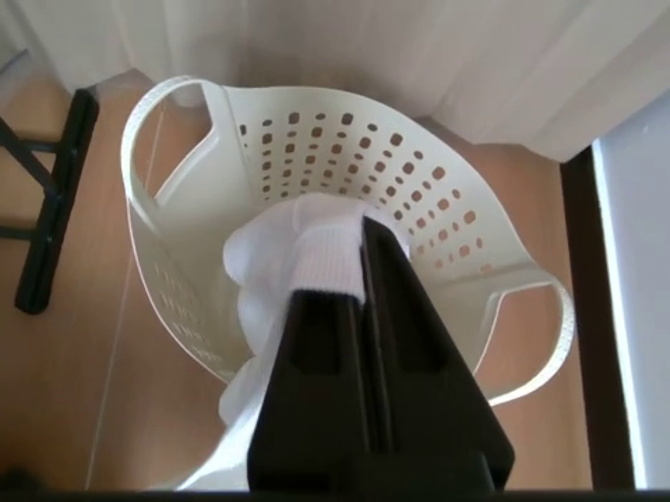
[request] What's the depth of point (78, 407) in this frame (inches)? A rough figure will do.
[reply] Around 27 in.
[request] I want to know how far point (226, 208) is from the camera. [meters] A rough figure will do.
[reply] 0.67 m or so.
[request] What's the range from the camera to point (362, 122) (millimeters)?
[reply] I'd estimate 593 mm.
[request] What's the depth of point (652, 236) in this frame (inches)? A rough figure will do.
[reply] Around 30 in.
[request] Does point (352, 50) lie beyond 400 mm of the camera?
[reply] yep
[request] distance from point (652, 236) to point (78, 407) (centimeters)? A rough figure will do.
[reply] roughly 95 cm
